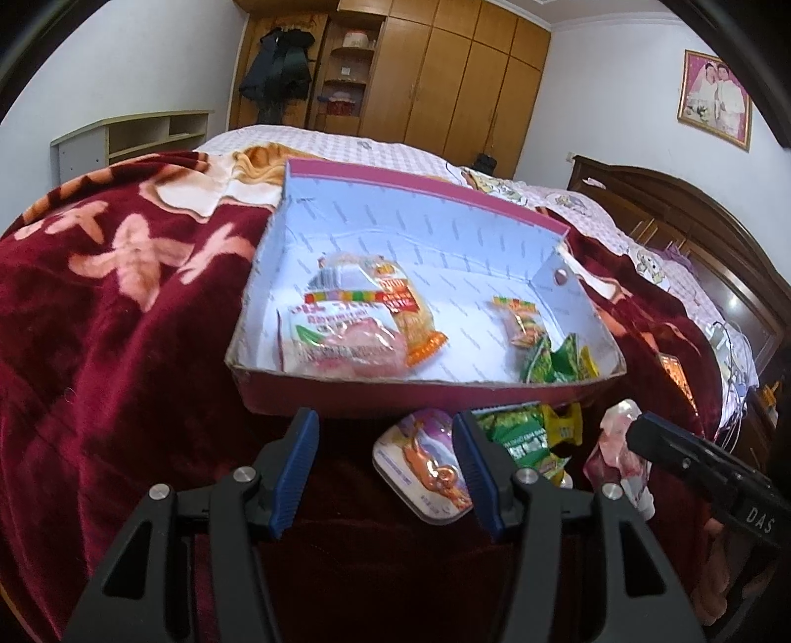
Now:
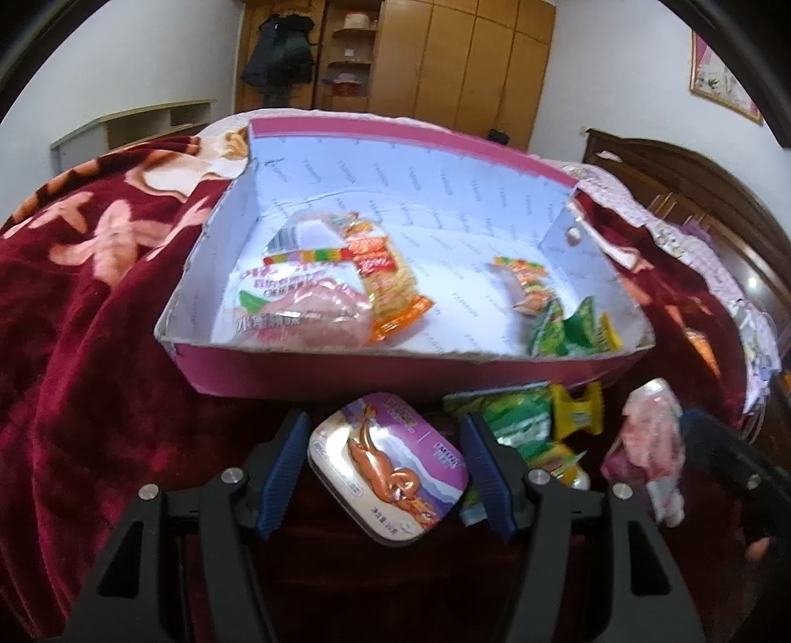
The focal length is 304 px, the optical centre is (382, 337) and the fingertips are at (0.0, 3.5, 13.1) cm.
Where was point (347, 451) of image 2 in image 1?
[402, 455]
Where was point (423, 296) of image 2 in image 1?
[438, 332]
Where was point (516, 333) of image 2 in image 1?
[512, 363]
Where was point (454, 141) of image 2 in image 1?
[466, 193]
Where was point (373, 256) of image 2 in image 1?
[398, 296]
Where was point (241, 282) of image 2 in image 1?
[294, 316]
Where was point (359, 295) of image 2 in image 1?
[395, 332]
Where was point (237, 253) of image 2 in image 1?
[270, 284]
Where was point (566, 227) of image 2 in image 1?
[554, 268]
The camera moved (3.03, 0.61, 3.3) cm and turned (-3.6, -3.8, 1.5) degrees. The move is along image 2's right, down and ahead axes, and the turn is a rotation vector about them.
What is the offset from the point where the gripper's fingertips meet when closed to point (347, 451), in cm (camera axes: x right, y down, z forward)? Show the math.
Same point in image 1: (402, 455)
Lens distortion: small
Without the rotation = (402, 455) rotated by (3.6, 3.8, -1.5) degrees = (425, 433)
Parallax in x = 425 - 347 = 78 px
Pixels from centre = 425 - 382 = 43 px
Depth = (focal length * move right - pixels from centre * move ahead) / parallax = (304 * 3.03 - 43 * 3.3) / 78 = (921.12 - 141.9) / 78 = 779.22 / 78 = 10.0 cm
Right of the camera ≈ -1.2 cm
Down from the camera ≈ 4.0 cm
From the fingertips = (right, down, depth) - fingertips = (-1.2, 4.0, 10.0) - (0.0, 3.5, 13.1) = (-1.2, 0.5, -3.1) cm
Would the fingertips close on that exact spot? maybe
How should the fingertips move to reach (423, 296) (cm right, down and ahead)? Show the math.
Same point in image 1: (438, 332)
Lens distortion: small
Without the rotation = (438, 332) rotated by (3.6, 3.8, -1.5) degrees = (459, 311)
Parallax in x = 459 - 423 = 36 px
Pixels from centre = 459 - 382 = 77 px
Depth = (focal length * move right - pixels from centre * move ahead) / parallax = (304 * 3.03 - 77 * 3.3) / 36 = (921.12 - 254.1) / 36 = 667.02 / 36 = 18.5 cm
Right of the camera = (x - centre x) * depth / focal length = (423 - 382) * 18.5 / 304 = 2.5 cm
Down from the camera = (y - centre y) * depth / focal length = (296 - 337) * 18.5 / 304 = -2.5 cm
From the fingertips = (right, down, depth) - fingertips = (2.5, -2.5, 18.5) - (0.0, 3.5, 13.1) = (2.5, -6.0, 5.4) cm
Would the fingertips close on that exact spot? no
